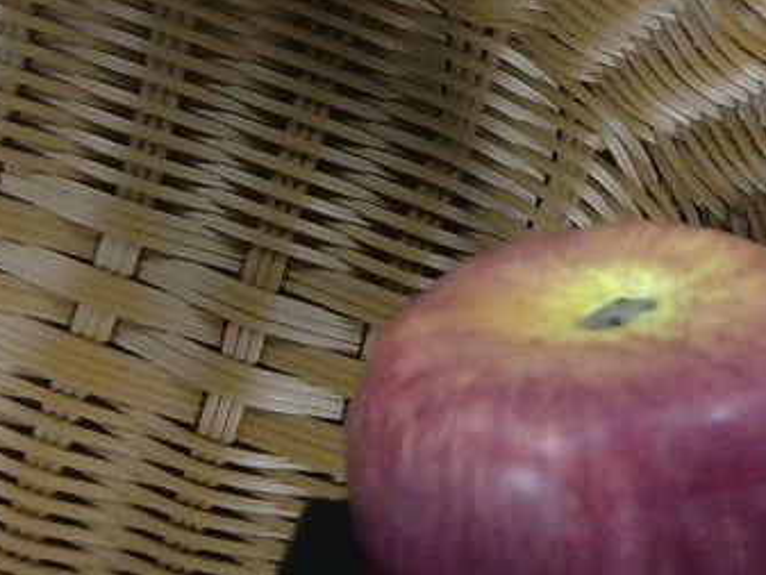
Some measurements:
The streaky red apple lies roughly 41 mm from the fingertips.
